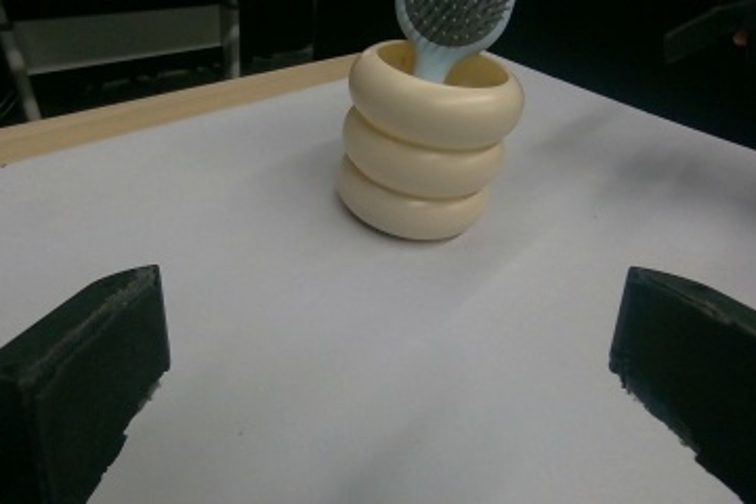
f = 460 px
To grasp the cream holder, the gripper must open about 10cm.
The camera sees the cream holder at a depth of 24cm.
